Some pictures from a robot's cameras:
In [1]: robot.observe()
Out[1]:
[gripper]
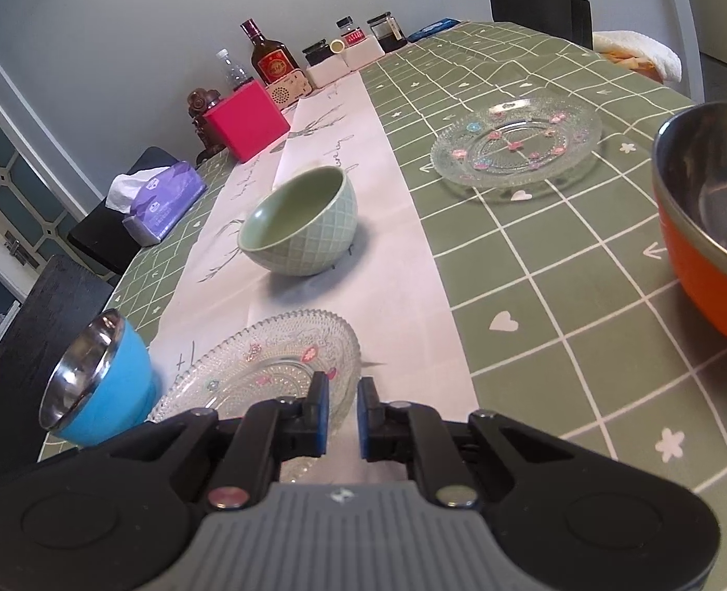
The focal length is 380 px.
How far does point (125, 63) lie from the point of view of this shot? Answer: Around 81.8 cm.
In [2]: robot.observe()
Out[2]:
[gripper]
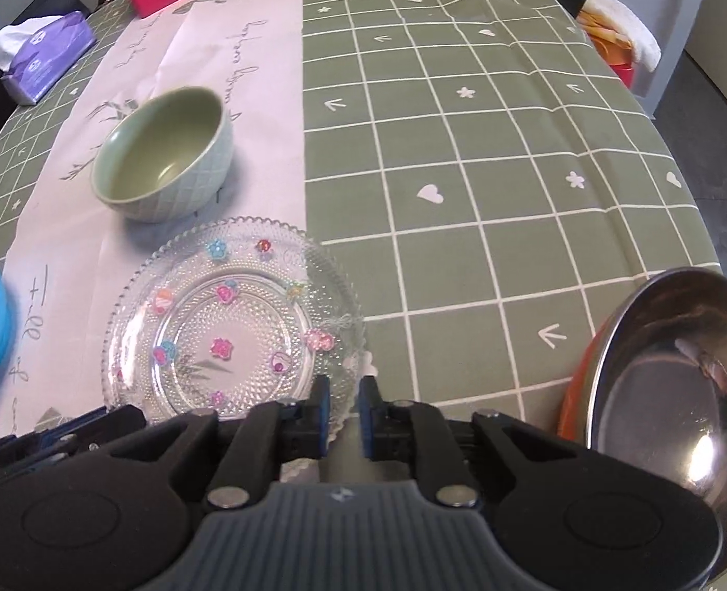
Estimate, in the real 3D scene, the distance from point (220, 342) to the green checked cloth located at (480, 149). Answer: Around 19.6 cm.
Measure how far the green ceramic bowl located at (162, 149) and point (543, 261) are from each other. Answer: Around 26.0 cm.
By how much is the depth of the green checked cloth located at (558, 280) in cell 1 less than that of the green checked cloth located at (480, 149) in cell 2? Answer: 4.2 cm.
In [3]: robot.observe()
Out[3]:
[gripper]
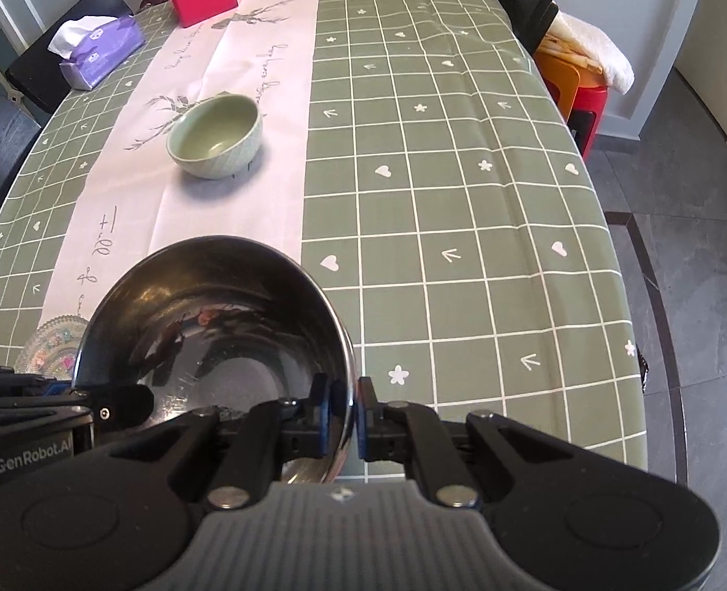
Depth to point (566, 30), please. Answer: Around 66.5 cm.
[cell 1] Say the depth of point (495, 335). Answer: Around 19.2 cm.
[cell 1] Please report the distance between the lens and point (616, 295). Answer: Around 16.8 cm.
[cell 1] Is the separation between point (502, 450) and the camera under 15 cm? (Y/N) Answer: Y.
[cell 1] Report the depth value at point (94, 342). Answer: Around 30.0 cm.
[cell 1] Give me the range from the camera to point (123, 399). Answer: Around 25.2 cm.
